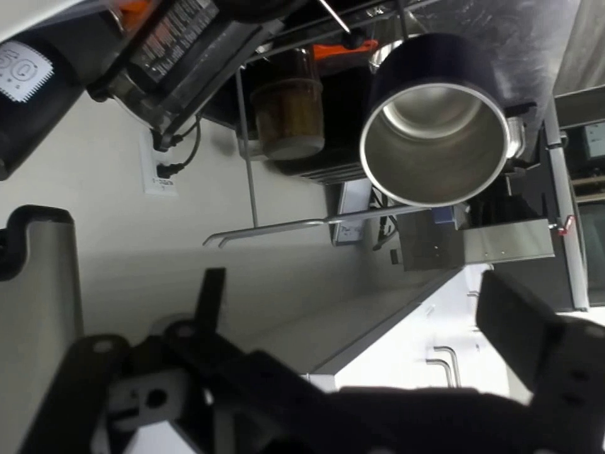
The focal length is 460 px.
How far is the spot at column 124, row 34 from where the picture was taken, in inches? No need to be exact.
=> 14 in
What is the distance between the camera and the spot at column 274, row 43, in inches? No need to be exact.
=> 17 in
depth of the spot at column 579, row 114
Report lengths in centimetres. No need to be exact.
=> 446 cm
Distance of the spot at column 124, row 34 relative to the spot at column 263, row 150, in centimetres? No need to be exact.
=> 37 cm
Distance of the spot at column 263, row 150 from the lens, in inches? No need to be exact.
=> 29 in
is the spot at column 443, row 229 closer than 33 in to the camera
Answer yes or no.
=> No
